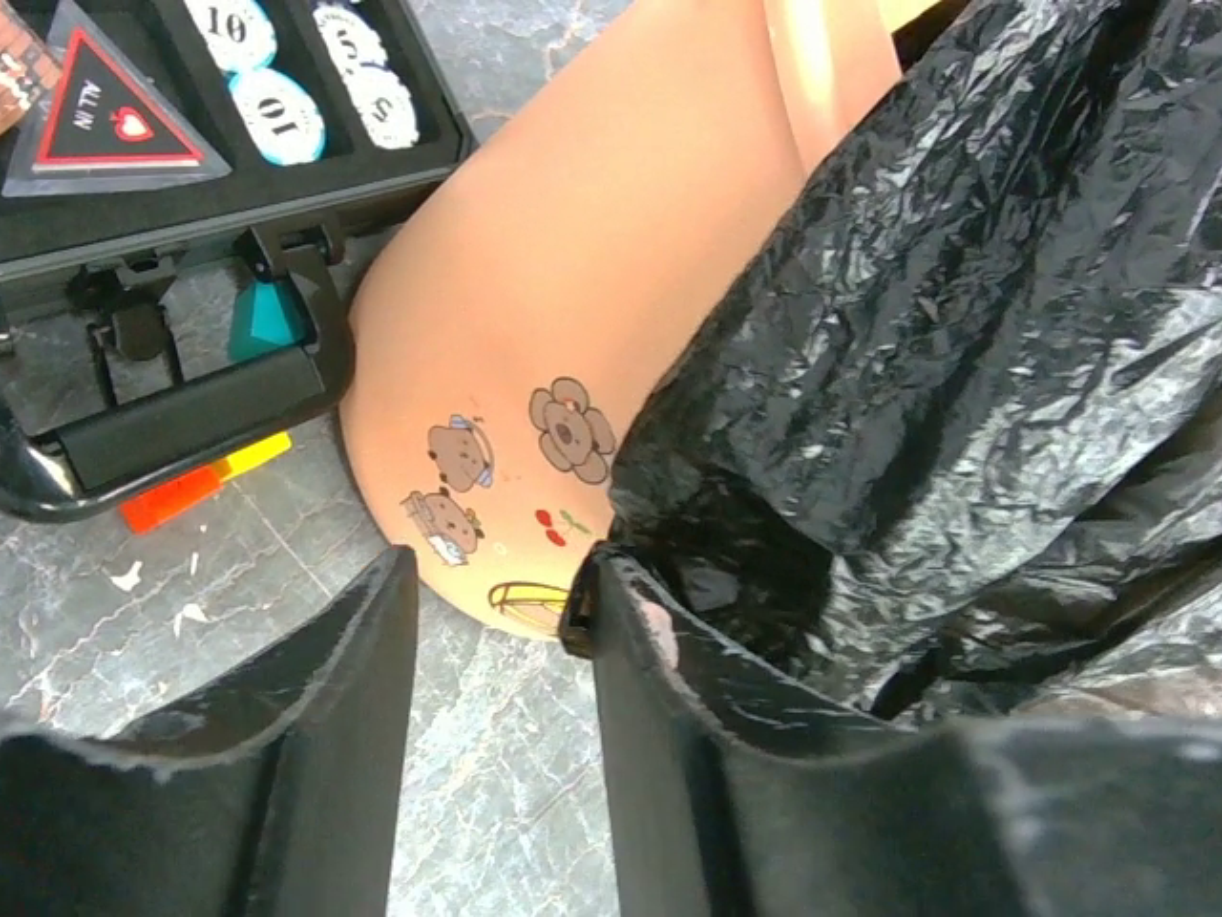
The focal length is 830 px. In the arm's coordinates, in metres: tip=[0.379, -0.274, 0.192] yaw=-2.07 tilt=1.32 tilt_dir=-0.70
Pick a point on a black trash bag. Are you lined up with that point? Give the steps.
Black trash bag: at (961, 482)
Where the gripper would land, going straight down: (184, 669)
Error right in the image ≈ 0.041 m
Error up in the image ≈ 0.006 m
Image right, in the arm's axes = (cos(yaw), sin(yaw)) = (cos(-2.07), sin(-2.07)) = (-0.479, -0.878)
Image up, in the arm's axes = (-sin(yaw), cos(yaw)) = (0.878, -0.479)
Move = error right × image right + error up × image up = 0.041 × (-0.479, -0.878) + 0.006 × (0.878, -0.479) = (-0.014, -0.039) m
Goal = tip + move = (0.379, -0.274) + (-0.014, -0.039) = (0.365, -0.313) m
Distance to move = √((-0.014)² + (-0.039)²) = 0.041 m
Lined up (within 0.02 m)? 0.041 ≥ 0.02, so no
